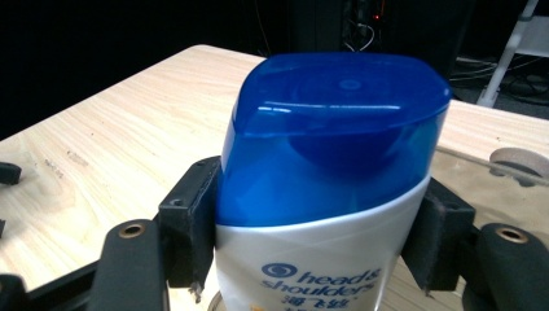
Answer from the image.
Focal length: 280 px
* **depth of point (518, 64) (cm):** 148.6
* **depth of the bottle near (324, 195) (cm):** 6.3
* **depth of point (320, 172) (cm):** 6.1
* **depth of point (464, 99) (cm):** 147.0
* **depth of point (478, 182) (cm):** 17.0
